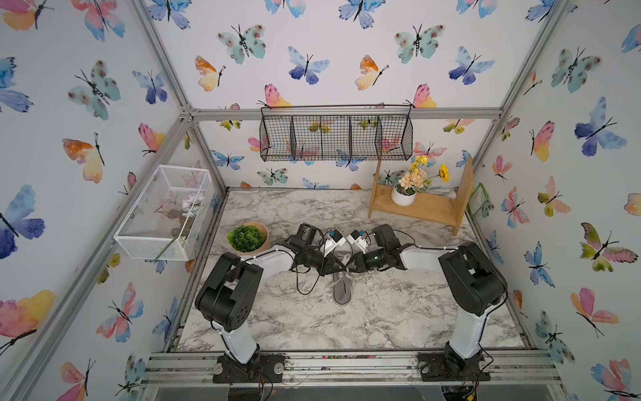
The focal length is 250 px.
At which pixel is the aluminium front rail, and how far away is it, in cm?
(301, 369), 76.3 cm
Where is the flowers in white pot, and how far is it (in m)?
(415, 180), 0.922 m
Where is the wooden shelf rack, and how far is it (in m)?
(448, 209), 1.062 m
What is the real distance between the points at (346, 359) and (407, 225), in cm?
58.9
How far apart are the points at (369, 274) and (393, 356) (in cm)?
27.5
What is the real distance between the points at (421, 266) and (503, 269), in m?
0.562
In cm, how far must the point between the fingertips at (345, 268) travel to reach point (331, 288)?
9.7
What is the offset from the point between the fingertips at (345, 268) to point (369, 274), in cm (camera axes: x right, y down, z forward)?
9.7, 4.1, 7.8
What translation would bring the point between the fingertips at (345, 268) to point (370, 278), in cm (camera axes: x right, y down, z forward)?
9.7, 5.2, 7.1
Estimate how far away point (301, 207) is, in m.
1.163
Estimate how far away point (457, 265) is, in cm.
52.5
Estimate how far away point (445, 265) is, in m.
0.531
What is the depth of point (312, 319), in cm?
85.0
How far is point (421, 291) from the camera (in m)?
0.909
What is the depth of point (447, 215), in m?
1.044
